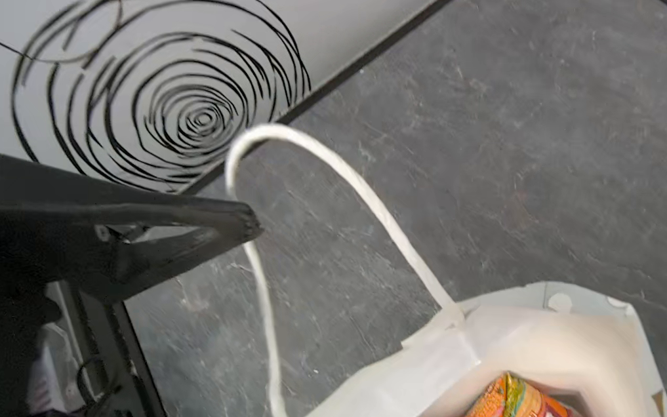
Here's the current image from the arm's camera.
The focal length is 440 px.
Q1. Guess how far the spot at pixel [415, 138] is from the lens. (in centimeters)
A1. I'd estimate 50.9 cm.

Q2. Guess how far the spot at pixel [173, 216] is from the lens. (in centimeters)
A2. I'd estimate 16.3 cm.

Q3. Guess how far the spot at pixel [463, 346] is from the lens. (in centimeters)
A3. I'd estimate 17.1 cm.

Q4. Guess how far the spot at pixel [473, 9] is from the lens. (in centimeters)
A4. I'd estimate 55.7 cm.

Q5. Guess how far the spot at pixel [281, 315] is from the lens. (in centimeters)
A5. I'd estimate 48.0 cm.

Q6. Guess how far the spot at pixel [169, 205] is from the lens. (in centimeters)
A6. I'd estimate 16.3 cm.

